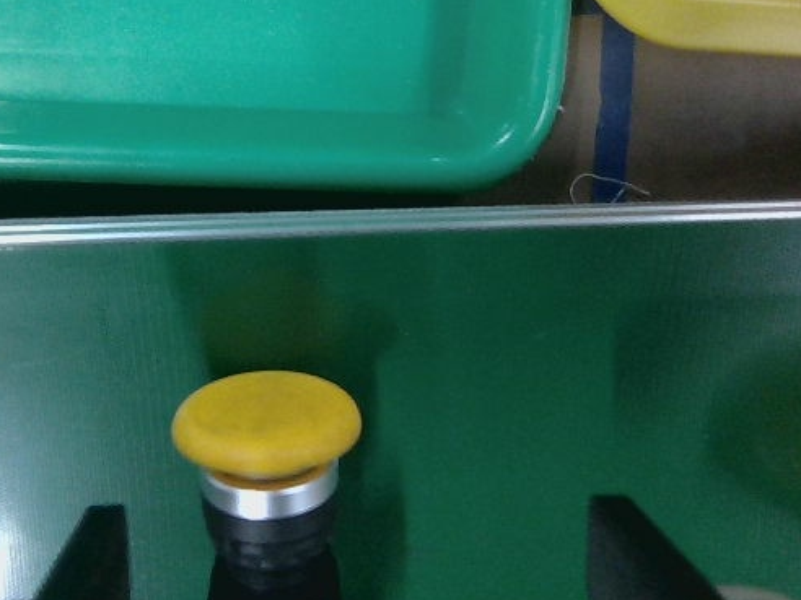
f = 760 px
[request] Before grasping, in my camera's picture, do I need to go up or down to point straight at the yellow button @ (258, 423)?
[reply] up
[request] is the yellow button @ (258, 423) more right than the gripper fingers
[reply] no
